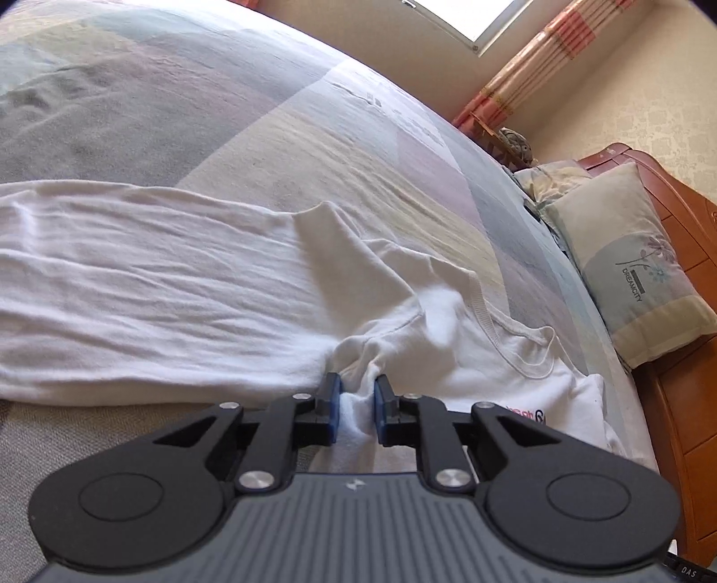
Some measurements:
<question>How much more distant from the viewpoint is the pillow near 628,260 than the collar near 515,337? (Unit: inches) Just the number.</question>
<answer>14.2</answer>
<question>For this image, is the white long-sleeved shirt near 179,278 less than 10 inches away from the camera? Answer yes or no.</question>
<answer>yes</answer>
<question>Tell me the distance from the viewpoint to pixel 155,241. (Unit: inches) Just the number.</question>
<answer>6.2</answer>
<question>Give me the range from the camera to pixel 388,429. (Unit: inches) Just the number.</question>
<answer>4.0</answer>
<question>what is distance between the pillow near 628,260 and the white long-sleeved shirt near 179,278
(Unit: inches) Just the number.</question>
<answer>40.0</answer>
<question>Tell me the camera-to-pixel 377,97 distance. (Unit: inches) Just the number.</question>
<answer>26.1</answer>
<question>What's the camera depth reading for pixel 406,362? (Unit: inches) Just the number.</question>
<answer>7.2</answer>
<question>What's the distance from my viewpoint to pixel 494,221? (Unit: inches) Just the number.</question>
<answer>22.0</answer>
